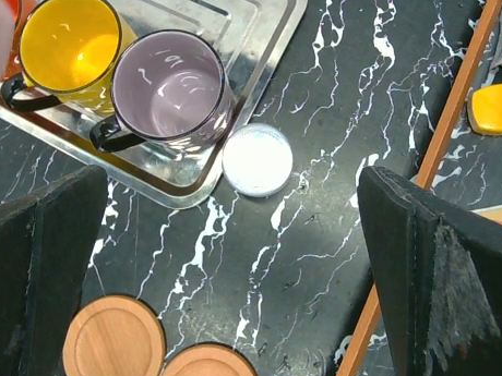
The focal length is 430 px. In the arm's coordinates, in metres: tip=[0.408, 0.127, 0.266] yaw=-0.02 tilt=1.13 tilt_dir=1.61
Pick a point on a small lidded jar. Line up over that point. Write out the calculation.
Small lidded jar: at (257, 159)
Where the gripper would land: (270, 211)
Gap right in the picture ≈ -0.008 m
Gap up in the picture ≈ 0.038 m
Picture right, in the arm's axes = (cos(yaw), sin(yaw)) = (cos(-0.02), sin(-0.02)) = (1.000, -0.020)
Picture up, in the arm's axes = (-sin(yaw), cos(yaw)) = (0.020, 1.000)
Move = gap right × picture right + gap up × picture up = -0.008 × (1.000, -0.020) + 0.038 × (0.020, 1.000) = (-0.007, 0.038) m
Goal = tip + move = (0.408, 0.127) + (-0.007, 0.038) = (0.401, 0.165) m
Distance to move = √((-0.007)² + 0.038²) = 0.039 m
Lined up to begin with (within 0.02 m)? 0.039 ≥ 0.02, so no
